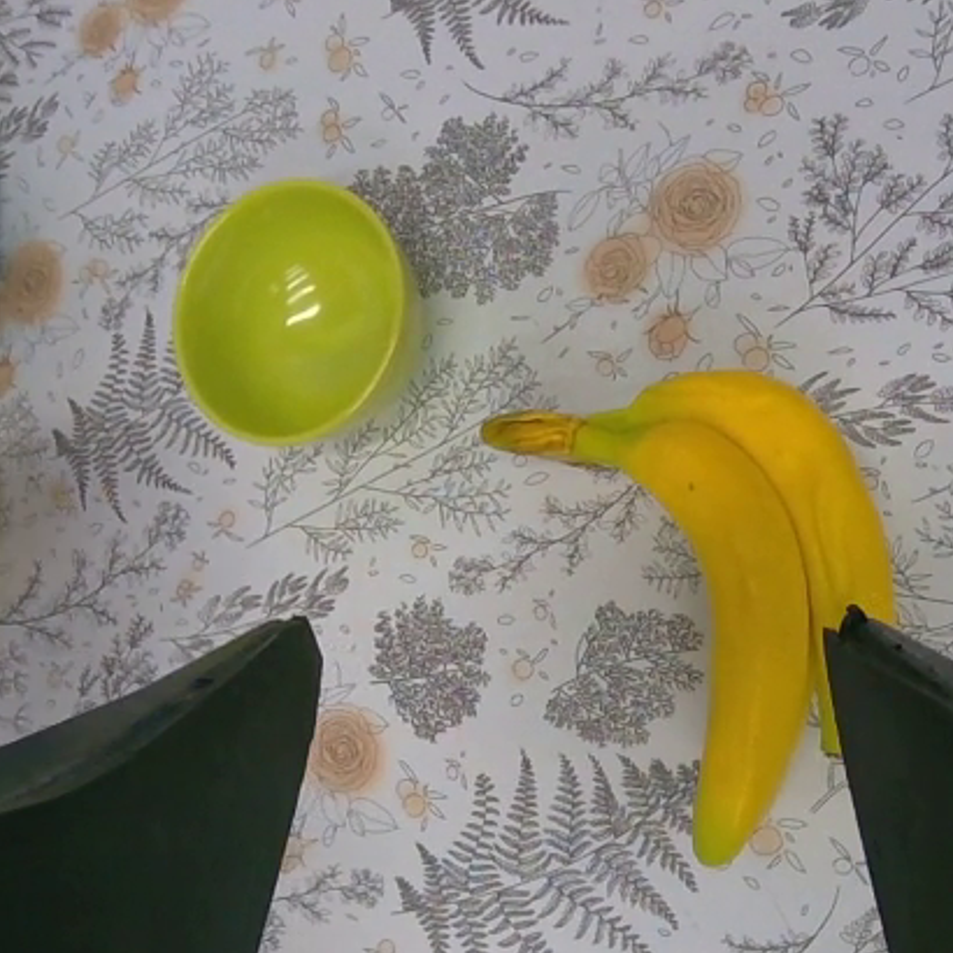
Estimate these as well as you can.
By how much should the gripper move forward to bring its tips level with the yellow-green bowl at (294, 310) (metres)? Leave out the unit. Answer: 0.257
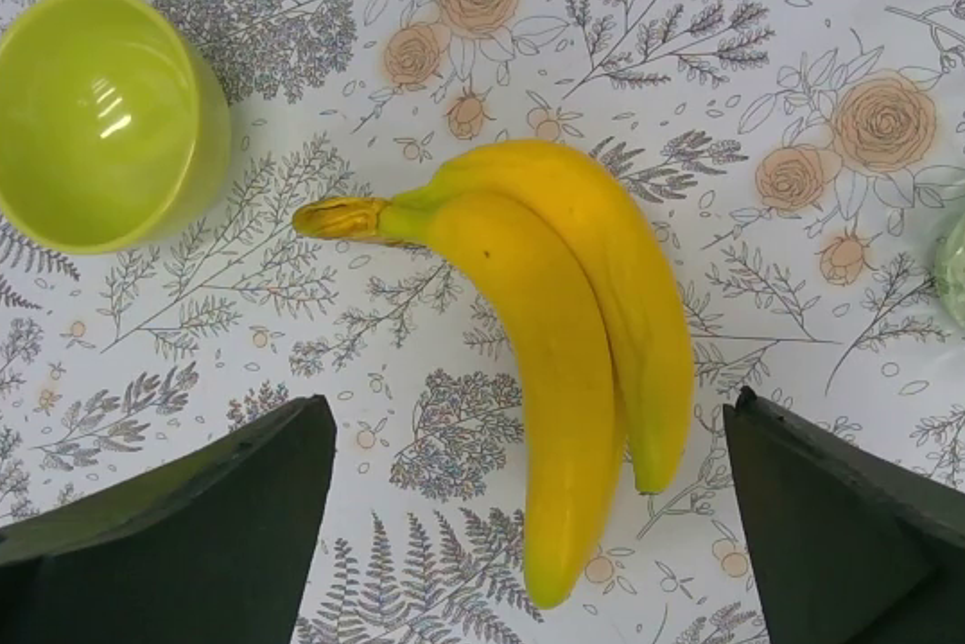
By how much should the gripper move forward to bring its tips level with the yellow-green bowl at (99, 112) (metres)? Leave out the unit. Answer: 0.204
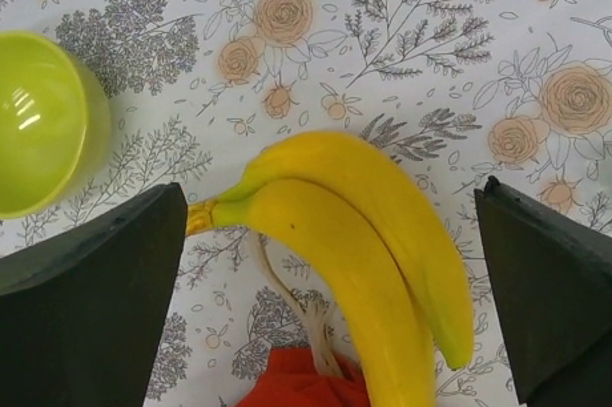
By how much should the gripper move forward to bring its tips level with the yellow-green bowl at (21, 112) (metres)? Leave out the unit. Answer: 0.146
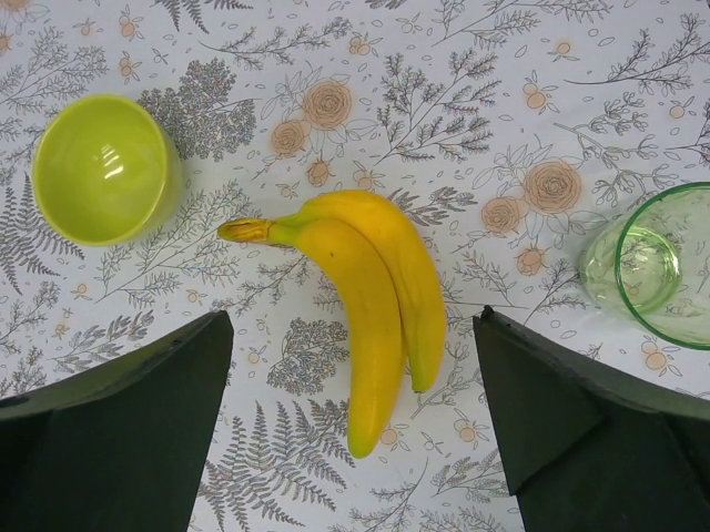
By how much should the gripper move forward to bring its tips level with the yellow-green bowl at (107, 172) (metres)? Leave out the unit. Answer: 0.201
